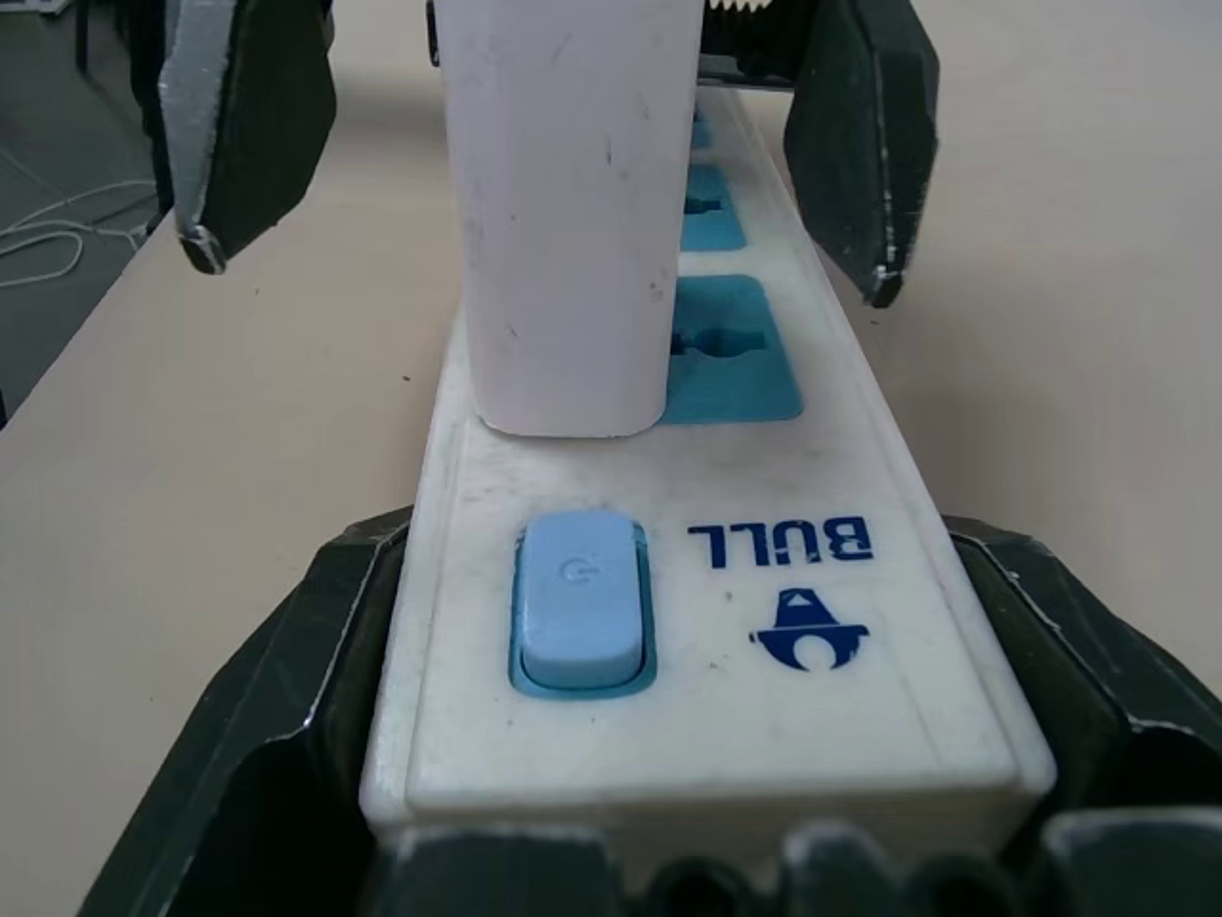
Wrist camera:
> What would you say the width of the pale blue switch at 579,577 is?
That'd be about 0.011 m.
